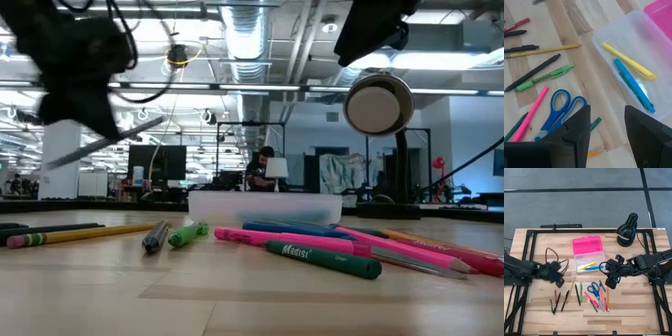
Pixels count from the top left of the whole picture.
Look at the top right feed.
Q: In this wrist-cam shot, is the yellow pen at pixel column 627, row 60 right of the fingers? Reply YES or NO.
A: YES.
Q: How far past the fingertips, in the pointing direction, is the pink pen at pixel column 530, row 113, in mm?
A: 168 mm.
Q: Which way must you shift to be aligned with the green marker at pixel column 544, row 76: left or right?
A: Left.
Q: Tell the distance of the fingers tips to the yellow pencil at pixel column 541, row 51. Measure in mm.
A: 294 mm.
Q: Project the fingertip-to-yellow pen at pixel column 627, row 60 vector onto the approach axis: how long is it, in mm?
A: 227 mm.
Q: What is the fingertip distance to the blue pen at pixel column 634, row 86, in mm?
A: 208 mm.
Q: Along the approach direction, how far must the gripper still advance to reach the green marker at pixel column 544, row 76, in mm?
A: 217 mm.
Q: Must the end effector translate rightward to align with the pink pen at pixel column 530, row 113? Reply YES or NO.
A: NO.
